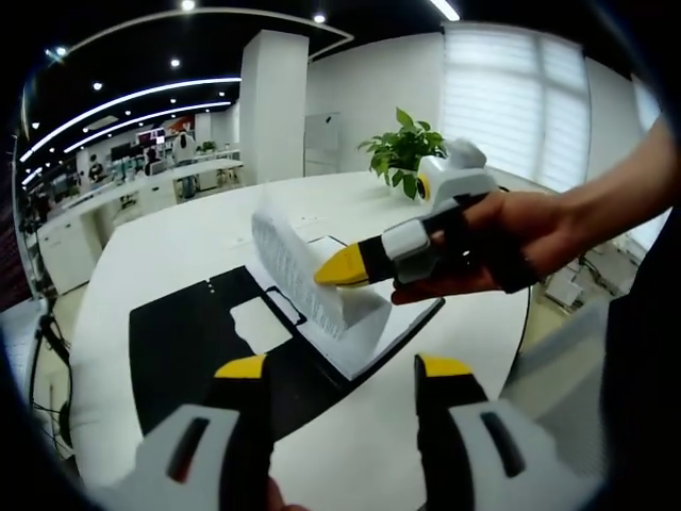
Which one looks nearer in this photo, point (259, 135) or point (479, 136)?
point (479, 136)

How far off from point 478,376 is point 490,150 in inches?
94.00

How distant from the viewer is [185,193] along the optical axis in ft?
11.623

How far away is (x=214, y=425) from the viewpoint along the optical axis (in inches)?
1.75

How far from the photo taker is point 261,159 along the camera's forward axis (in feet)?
8.273

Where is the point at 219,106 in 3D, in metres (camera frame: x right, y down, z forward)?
(-4.120, -4.950, 5.415)

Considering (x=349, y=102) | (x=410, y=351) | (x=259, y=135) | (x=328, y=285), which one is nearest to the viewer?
(x=328, y=285)

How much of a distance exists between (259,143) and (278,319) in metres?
2.730

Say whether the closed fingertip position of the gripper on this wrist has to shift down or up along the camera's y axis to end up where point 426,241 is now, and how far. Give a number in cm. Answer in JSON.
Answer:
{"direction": "up", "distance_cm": 6.8}

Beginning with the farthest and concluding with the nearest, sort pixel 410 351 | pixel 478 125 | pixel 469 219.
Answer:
pixel 478 125
pixel 410 351
pixel 469 219

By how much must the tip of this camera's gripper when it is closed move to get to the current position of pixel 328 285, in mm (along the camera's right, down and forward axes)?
(-16, -33, 75)

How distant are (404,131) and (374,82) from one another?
2.461 metres

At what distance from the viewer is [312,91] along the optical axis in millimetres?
3140

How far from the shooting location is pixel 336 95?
9.312 ft

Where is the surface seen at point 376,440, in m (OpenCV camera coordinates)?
(0.033, 0.186, 0.167)

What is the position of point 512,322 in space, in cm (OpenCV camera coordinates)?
(30.0, 11.8, 30.1)

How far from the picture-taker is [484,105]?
1.583m

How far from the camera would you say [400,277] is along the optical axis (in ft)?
0.544

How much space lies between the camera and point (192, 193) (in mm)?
3632

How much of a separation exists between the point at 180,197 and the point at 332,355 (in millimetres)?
4781

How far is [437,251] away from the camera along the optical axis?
0.518ft

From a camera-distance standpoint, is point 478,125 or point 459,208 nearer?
point 459,208

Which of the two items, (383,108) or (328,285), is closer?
(328,285)

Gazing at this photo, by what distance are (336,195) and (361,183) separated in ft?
0.990

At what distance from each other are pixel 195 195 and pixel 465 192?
16.095 ft

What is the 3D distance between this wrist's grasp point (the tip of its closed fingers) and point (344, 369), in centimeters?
14.1

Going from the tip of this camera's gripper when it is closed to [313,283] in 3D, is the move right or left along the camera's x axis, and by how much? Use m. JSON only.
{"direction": "left", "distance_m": 0.030}
